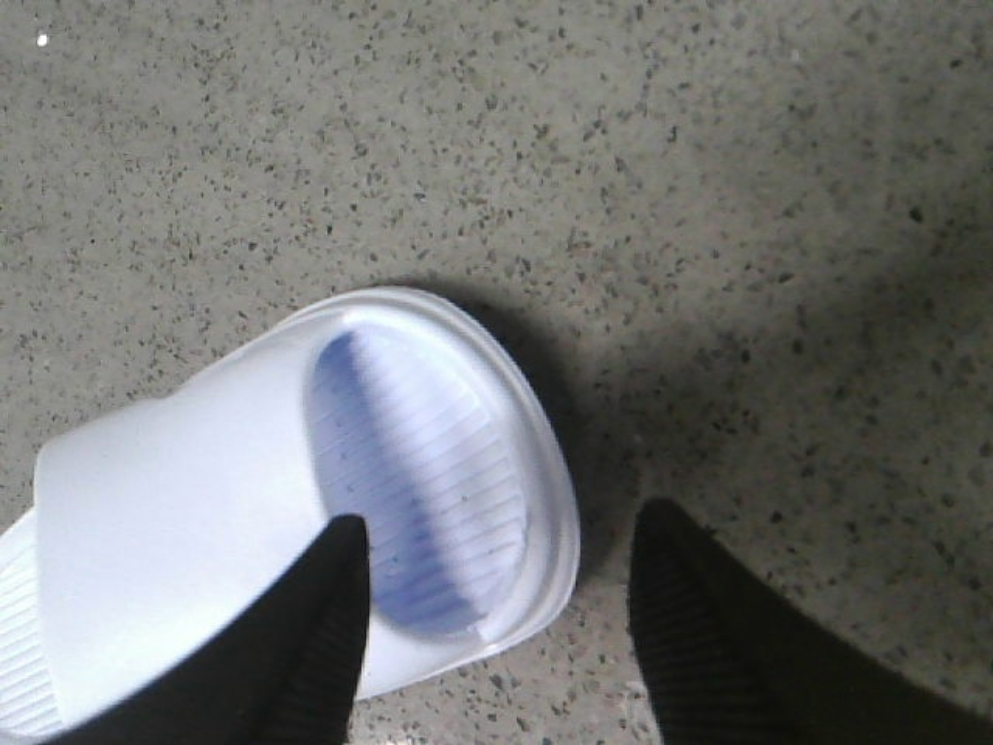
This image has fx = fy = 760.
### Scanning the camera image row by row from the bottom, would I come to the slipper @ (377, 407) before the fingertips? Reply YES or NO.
NO.

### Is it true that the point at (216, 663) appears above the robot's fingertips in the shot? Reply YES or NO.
NO.

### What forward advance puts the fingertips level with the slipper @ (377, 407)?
About 7.4 centimeters, forward only.

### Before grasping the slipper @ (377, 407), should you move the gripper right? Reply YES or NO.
NO

